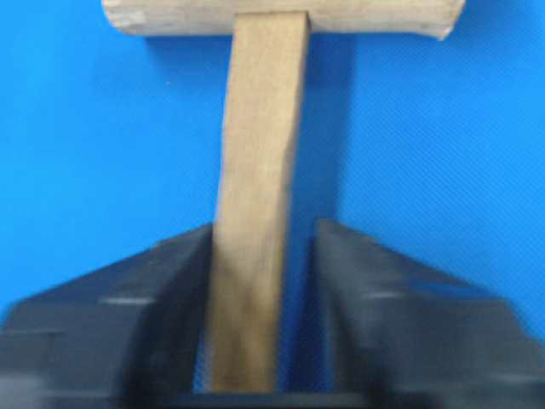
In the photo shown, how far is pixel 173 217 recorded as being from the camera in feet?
0.47

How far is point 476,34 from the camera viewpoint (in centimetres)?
14.1

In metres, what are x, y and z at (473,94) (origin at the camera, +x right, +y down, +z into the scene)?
(0.051, -0.029, 0.136)

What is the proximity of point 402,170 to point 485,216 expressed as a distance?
2.2 cm

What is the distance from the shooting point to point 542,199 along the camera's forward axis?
0.13 meters

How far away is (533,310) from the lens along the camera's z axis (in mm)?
120

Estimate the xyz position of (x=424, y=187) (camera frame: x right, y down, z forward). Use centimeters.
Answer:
(3.7, -0.6, 13.3)

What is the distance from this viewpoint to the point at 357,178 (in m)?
0.14

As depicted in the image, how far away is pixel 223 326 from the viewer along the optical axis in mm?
133

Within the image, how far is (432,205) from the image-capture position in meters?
0.13

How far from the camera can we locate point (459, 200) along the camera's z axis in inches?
5.12

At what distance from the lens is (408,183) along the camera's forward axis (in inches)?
5.26

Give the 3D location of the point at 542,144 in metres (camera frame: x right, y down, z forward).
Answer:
(0.064, -0.016, 0.130)
